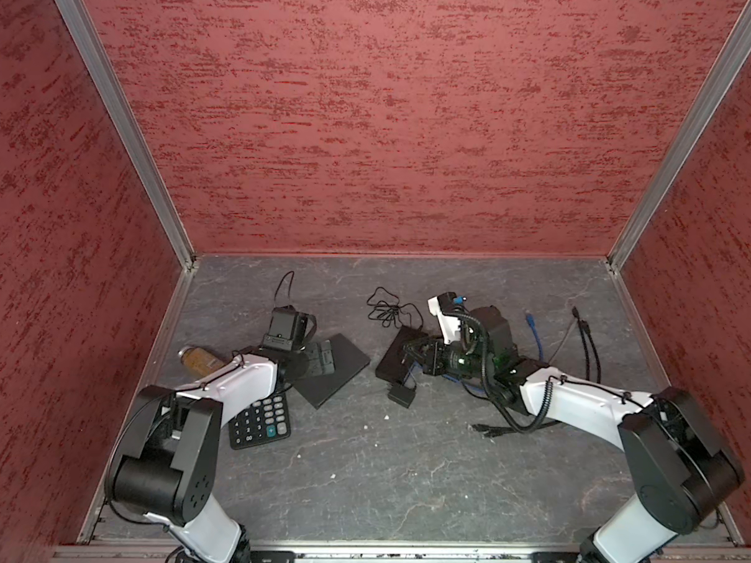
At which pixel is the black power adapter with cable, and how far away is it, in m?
(384, 304), 1.131 m
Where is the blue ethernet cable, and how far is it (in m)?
(528, 315), 1.114 m
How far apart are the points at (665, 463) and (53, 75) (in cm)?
106.6
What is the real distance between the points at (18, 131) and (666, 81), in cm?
116.9
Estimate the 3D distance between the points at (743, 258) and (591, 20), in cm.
52.7
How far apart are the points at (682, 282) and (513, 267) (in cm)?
38.9
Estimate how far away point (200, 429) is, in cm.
47.4
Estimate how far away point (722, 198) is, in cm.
90.0
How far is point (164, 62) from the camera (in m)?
0.875
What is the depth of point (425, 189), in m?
1.105
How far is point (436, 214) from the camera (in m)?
1.161
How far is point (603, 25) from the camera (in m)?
0.823
